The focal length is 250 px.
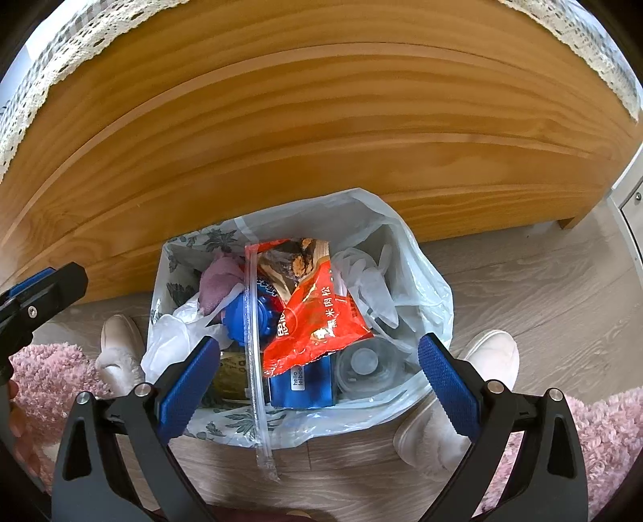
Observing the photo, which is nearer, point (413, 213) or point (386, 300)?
point (386, 300)

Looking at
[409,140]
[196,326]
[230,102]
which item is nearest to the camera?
[230,102]

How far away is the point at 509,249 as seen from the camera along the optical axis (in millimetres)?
395

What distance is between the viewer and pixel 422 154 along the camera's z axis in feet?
0.627

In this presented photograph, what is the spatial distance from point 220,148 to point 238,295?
0.130 metres

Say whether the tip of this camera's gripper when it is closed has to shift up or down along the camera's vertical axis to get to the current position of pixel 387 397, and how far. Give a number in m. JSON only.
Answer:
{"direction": "down", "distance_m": 0.065}

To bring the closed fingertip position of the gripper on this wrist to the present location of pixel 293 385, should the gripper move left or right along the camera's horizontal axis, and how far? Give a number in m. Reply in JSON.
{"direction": "left", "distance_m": 0.025}

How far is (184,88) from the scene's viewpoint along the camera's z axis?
0.108 m

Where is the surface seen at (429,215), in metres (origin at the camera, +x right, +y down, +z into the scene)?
(0.137, -0.063, 0.281)

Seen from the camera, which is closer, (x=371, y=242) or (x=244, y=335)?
(x=244, y=335)

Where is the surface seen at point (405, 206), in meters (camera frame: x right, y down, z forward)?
(0.097, -0.067, 0.261)

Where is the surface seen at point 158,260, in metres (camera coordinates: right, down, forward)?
(-0.217, -0.007, 0.283)

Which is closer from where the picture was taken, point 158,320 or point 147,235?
point 158,320

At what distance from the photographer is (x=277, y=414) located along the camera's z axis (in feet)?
0.644

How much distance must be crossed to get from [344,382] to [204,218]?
224mm

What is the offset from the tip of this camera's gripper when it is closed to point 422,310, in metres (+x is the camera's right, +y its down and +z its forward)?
(0.081, -0.001, 0.053)

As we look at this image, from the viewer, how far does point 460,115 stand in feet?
0.492

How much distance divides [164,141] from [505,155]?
1.045 feet

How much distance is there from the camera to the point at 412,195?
24.4cm

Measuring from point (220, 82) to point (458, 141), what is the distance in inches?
7.71

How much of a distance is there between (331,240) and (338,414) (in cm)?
17.3

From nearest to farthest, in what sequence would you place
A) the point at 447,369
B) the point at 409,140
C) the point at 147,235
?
the point at 447,369 < the point at 409,140 < the point at 147,235

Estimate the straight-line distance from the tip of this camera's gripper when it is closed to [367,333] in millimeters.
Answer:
55

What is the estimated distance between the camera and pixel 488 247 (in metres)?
0.401

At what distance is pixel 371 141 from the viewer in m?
0.176

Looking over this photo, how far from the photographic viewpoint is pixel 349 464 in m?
0.279

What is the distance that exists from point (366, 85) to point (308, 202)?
0.122 metres
